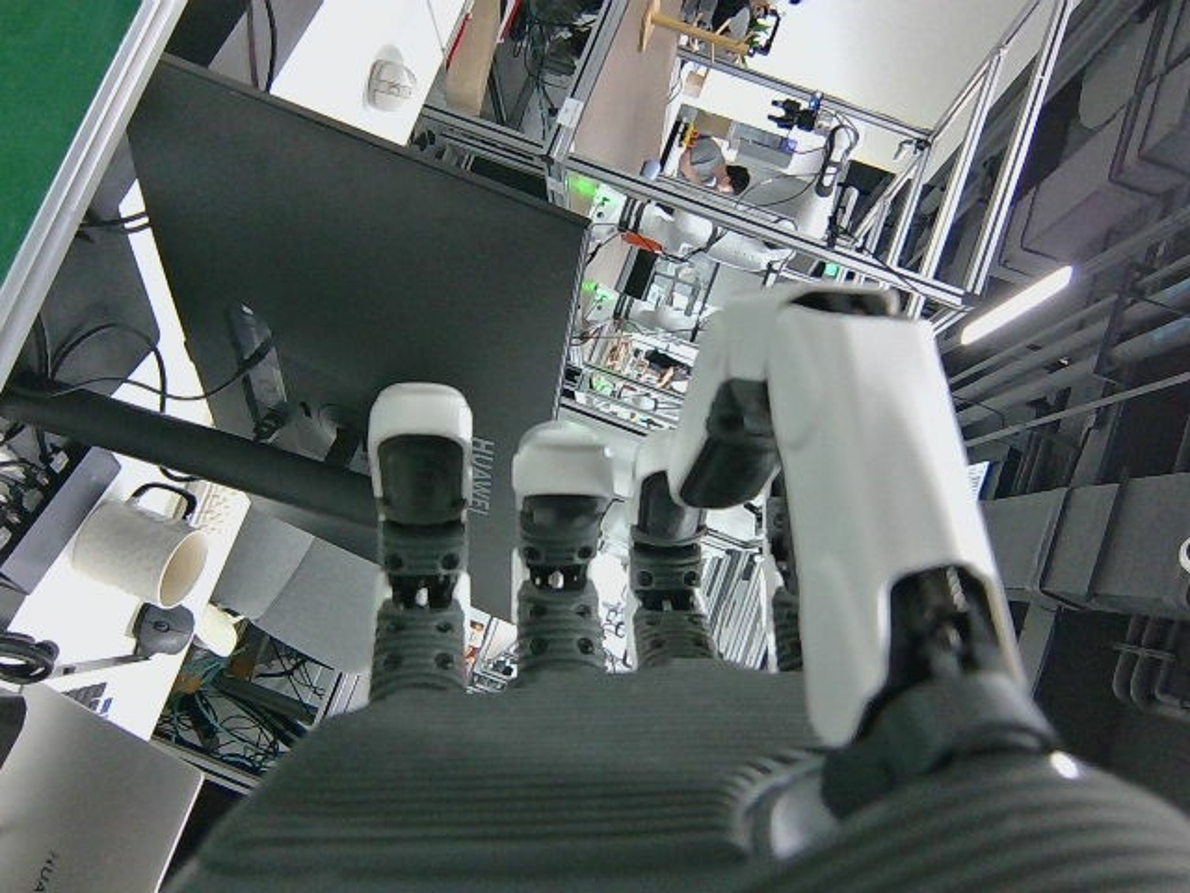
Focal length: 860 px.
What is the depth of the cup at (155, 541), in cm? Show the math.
True span ≈ 11.7 cm
Edge pixels: (92, 512), (203, 564)
Span in pixels = √((203 - 92)² + (564 - 512)²) = 123 px
Distance = focal length × true span / span in pixels = 860 × 11.7 / 123 = 81.8 cm
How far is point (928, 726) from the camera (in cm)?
9.0
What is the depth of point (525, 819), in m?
0.106
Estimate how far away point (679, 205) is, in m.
2.330
